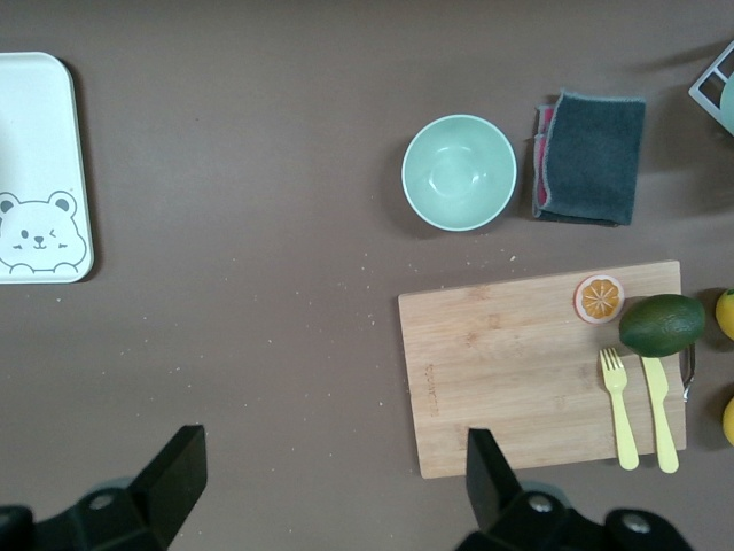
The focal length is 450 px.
Range to the spot at column 657, row 130 (centimeters)? Format: JSON

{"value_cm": 50.2}

In three-dimensional space, how far apart are the spot at column 500, row 39 and the spot at column 65, row 167 (centimeters)? Format: JSON

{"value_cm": 53.4}

How far away does the spot at column 426, row 59 sit from the point where this was shot (centimeters)? Format: JSON

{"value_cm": 50.3}

I need the actual distance from the spot at column 657, row 130 to the spot at column 587, row 49, not the on-screen one. I need it in centimeters. Format: JSON

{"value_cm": 12.2}

What is the depth value of the spot at column 65, row 167 (centimeters)? Format: JSON

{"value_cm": 53.2}

Camera-to-spot at column 38, row 148 range (centimeters)? Format: JSON

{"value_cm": 53.0}

Between the spot at column 38, row 148 and the spot at column 426, row 59, what's the distance (centimeters)? Format: JSON

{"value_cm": 47.4}

